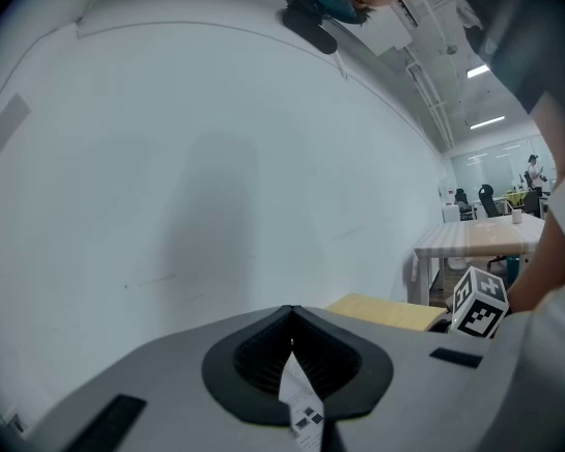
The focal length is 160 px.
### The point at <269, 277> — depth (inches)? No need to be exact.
It's 18 in away.

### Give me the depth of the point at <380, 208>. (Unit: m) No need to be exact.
The camera is 0.80 m from the point at <380, 208>.

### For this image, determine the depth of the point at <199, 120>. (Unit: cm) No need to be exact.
Its depth is about 40 cm.

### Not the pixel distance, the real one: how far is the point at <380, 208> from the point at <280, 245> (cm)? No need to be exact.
Just about 68 cm.

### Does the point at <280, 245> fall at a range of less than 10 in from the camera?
no

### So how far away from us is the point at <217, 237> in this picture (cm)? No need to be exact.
Estimated at 40 cm.

